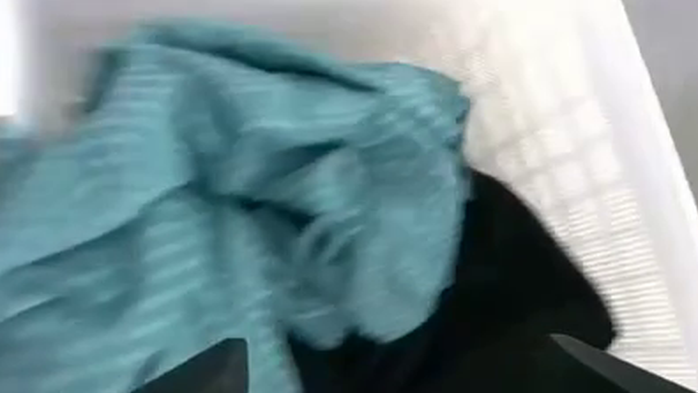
[request] Should the end effector go left or right so it's aligned with the crumpled black cloth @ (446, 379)?
[reply] Right
[request] Along the gripper's pointing direction, how far is the fingertip plane from the crumpled black cloth?
[reply] 19.3 centimeters
[request] how far up or down should you move the gripper, in its own frame, to line up on the crumpled black cloth?
[reply] Down by 12.0 centimeters
